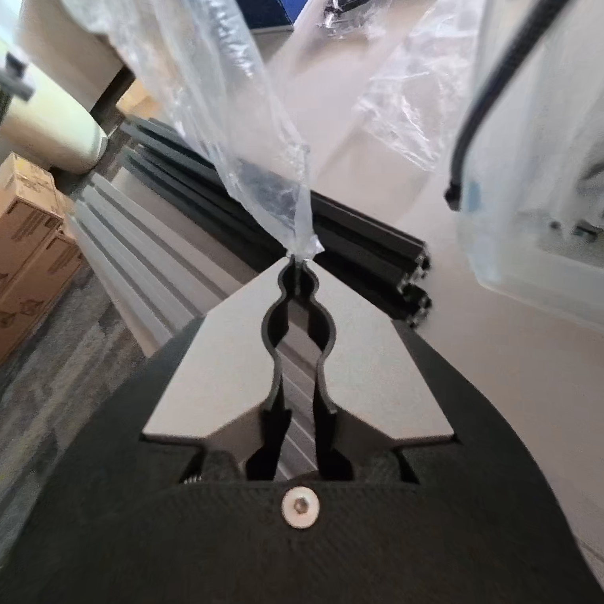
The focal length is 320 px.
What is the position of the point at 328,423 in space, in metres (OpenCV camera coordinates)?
(0.006, 0.027, 0.074)

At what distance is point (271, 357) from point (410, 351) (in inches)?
1.47

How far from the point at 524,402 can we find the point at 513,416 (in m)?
0.011

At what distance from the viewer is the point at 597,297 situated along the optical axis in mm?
139

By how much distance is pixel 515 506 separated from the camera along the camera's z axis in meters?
0.057

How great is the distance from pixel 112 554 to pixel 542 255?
0.166m

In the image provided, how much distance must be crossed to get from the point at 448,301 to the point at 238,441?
20.4 centimetres

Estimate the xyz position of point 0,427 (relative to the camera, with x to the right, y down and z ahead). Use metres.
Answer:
(-1.766, 0.725, 1.904)

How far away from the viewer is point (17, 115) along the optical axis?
1.971 m

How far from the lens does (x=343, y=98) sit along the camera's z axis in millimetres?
346

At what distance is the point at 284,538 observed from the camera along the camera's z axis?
0.049 metres

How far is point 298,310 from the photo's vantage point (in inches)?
10.50

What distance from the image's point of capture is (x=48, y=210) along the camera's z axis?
1773 millimetres

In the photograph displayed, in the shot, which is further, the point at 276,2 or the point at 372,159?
the point at 276,2

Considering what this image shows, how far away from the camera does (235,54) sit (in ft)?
0.340

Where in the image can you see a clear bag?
(234, 81)

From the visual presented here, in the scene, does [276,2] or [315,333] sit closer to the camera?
[315,333]
